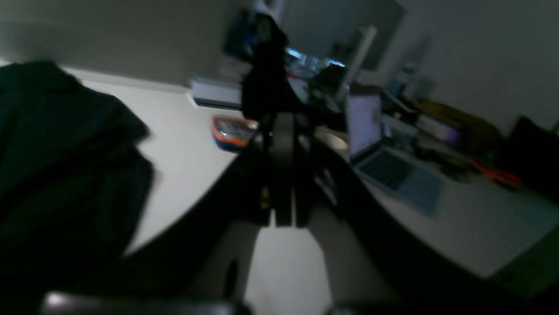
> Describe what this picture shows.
A dark gripper reaches over a white table with dark fabric on the left, an open laptop on the right and blurry clutter towards the back.
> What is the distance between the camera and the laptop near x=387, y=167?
746 mm
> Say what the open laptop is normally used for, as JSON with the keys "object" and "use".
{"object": "laptop", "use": "computing tasks such as typing, browsing and running software"}
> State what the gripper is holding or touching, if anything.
Nothing that can be seen
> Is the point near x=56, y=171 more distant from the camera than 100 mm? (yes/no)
Yes
